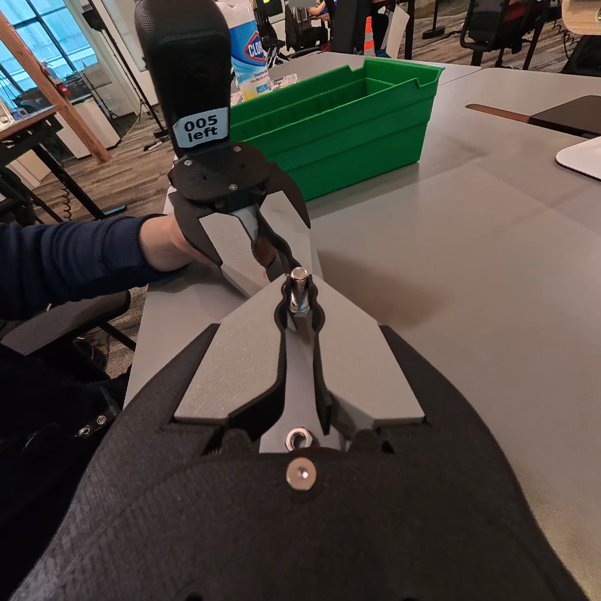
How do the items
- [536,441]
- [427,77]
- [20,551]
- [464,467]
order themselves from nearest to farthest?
[464,467] < [536,441] < [20,551] < [427,77]

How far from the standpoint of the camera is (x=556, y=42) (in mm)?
2649

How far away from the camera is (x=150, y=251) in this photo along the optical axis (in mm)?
291

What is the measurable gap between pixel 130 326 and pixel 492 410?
1.687 m

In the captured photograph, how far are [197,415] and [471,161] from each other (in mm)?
433

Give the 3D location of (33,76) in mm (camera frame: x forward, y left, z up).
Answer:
(3163, 3343, 2809)

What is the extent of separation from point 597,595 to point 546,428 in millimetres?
66

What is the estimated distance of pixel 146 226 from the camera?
0.285 m

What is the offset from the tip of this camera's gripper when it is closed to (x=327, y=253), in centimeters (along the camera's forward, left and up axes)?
(13.6, -3.1, 4.0)

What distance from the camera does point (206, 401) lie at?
6.7 cm

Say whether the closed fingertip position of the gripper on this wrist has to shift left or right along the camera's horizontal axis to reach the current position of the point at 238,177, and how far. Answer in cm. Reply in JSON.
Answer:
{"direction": "left", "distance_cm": 4.7}

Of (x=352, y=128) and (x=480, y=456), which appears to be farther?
(x=352, y=128)

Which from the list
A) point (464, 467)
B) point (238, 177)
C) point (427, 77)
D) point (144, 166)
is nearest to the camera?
point (464, 467)

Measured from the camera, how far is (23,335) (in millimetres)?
432

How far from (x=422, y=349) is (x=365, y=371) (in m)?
0.137

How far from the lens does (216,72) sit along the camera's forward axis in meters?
0.144

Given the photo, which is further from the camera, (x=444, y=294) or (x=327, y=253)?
(x=327, y=253)

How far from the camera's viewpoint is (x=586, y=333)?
0.172 metres

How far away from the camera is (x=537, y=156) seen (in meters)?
0.312

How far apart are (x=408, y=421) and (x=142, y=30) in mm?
193

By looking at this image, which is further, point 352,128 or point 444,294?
point 352,128

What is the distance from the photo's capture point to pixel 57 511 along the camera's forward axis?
0.774 ft

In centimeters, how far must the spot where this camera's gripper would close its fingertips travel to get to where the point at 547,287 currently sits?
20.1

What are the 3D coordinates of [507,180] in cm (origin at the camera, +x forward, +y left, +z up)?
(29.7, -24.3, 14.2)

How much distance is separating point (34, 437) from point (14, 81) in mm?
6375

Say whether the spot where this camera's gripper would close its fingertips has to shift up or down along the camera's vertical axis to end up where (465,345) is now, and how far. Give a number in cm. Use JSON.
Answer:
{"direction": "down", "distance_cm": 4.8}

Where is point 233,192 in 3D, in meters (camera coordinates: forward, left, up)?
(0.184, 0.049, 0.079)
